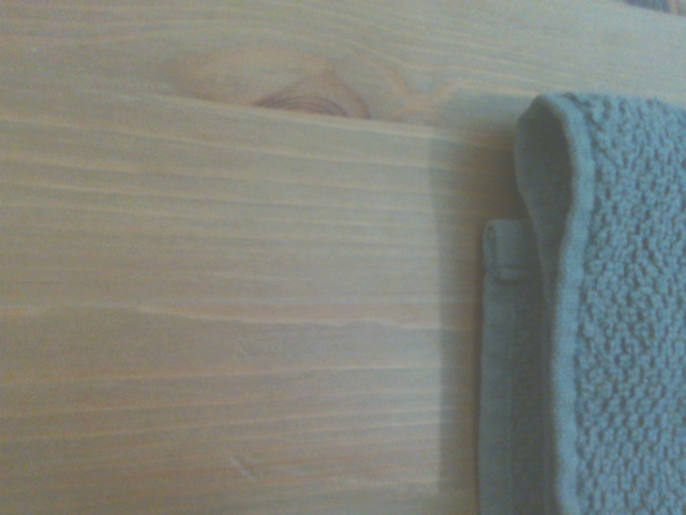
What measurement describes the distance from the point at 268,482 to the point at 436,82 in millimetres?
110

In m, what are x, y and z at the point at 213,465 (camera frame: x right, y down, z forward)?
(-0.028, 0.044, 0.142)

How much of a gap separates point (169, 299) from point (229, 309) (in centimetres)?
1.3

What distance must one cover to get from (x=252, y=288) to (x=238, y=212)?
0.02 meters

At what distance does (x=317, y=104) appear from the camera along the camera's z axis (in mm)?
161

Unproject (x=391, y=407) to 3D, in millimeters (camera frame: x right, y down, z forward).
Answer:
(13, 35, 159)

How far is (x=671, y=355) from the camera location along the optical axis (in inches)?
6.24

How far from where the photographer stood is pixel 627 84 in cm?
19.9

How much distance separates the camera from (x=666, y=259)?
0.527 feet

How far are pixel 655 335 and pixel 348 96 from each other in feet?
0.31

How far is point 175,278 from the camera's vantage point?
5.64 inches

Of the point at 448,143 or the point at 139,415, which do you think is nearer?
the point at 139,415

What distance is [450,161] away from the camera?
0.17 meters

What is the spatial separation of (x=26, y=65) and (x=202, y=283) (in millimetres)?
58

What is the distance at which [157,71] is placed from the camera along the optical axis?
147 millimetres

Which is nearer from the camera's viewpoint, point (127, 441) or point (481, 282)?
point (127, 441)

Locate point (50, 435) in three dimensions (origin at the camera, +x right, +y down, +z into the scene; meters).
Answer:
(-0.058, 0.034, 0.131)

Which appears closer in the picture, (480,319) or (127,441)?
(127,441)

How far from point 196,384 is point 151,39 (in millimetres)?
78

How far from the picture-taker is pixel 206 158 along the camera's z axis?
149 millimetres

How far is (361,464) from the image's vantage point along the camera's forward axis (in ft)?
0.51
